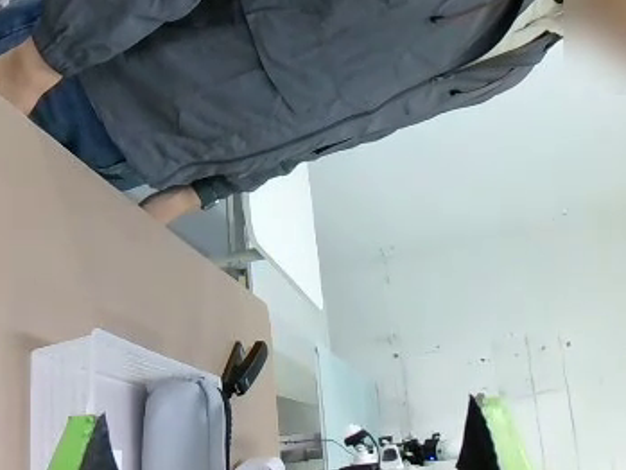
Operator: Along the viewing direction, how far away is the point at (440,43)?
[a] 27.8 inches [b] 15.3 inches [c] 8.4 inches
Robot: a
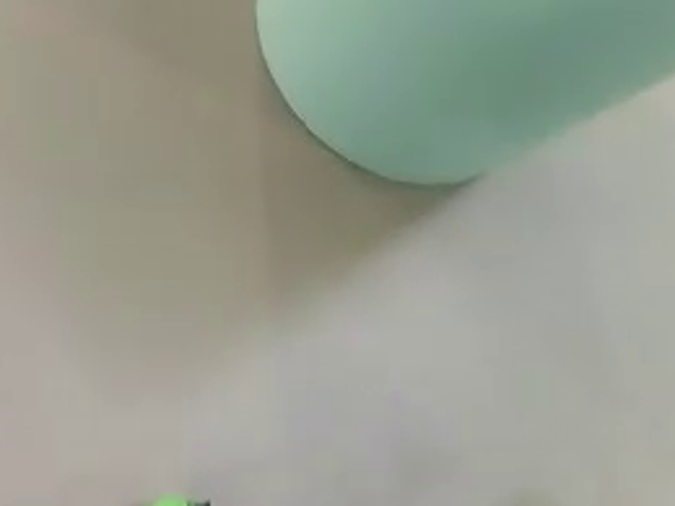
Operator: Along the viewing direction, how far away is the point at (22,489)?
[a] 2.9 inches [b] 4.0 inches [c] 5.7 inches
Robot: c
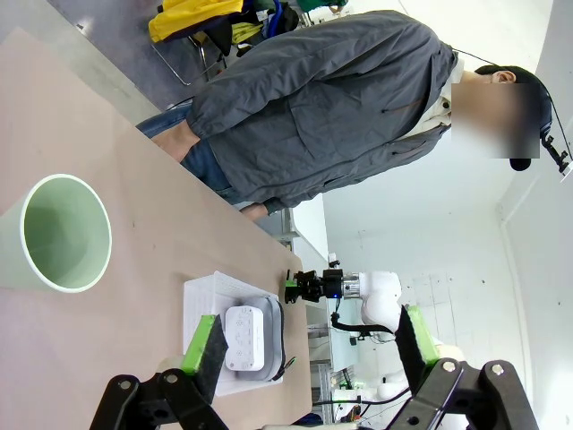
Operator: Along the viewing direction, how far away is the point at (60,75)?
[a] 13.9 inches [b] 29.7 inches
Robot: a
